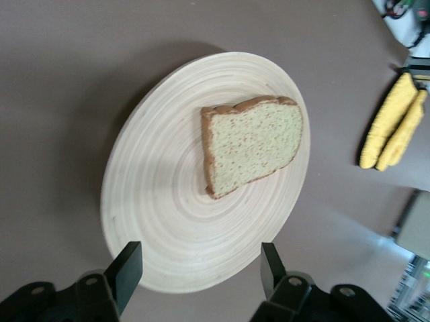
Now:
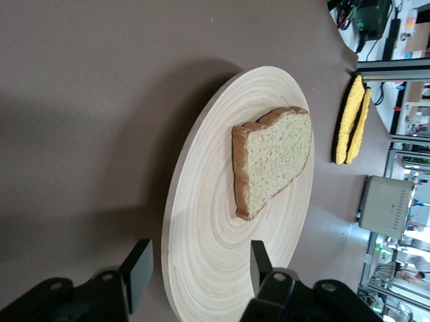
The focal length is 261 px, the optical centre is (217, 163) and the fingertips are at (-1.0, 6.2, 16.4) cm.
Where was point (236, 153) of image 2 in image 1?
[203, 133]
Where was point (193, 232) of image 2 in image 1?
[147, 195]
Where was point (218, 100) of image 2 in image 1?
[170, 79]
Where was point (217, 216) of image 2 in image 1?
[180, 188]
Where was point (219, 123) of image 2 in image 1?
[180, 101]
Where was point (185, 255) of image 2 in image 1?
[132, 213]
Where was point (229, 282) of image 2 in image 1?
[187, 250]
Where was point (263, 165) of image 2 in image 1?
[234, 149]
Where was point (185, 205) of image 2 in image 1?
[133, 169]
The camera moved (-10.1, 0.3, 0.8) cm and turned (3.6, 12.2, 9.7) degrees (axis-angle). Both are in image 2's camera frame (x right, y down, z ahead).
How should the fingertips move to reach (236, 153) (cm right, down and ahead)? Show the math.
In image 1: (203, 133)
Lens distortion: small
With the camera's turn undone = (203, 133) rotated by (-3.6, -12.2, -9.7) degrees = (143, 156)
Parallax in x = 143 - 236 = -93 px
Pixels from centre = 143 - 217 = -74 px
Depth = (focal length * move right - pixels from centre * move ahead) / parallax = (261 * (-10.1) - (-74) * 0.8) / (-93) = (-2636.1 - (-59.2)) / (-93) = -2576.9 / (-93) = 27.7 cm
Right of the camera = (x - centre x) * depth / focal length = (236 - 217) * 27.7 / 261 = 2.0 cm
Down from the camera = (y - centre y) * depth / focal length = (153 - 163) * 27.7 / 261 = -1.1 cm
Offset = (right, down, depth) - fingertips = (2.0, -1.1, 27.7) - (-1.0, 6.2, 16.4) = (3.0, -7.3, 11.3) cm
Between the fingers? no
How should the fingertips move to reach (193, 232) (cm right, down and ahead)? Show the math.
In image 1: (147, 195)
Lens distortion: small
With the camera's turn undone = (147, 195) rotated by (-3.6, -12.2, -9.7) degrees = (91, 233)
Parallax in x = 91 - 193 = -102 px
Pixels from centre = 91 - 217 = -126 px
Depth = (focal length * move right - pixels from centre * move ahead) / parallax = (261 * (-10.1) - (-126) * 0.8) / (-102) = (-2636.1 - (-100.8)) / (-102) = -2535.3 / (-102) = 24.9 cm
Right of the camera = (x - centre x) * depth / focal length = (193 - 217) * 24.9 / 261 = -2.3 cm
Down from the camera = (y - centre y) * depth / focal length = (232 - 163) * 24.9 / 261 = 6.6 cm
Offset = (right, down, depth) - fingertips = (-2.3, 6.6, 24.9) - (-1.0, 6.2, 16.4) = (-1.3, 0.4, 8.5) cm
Between the fingers? no
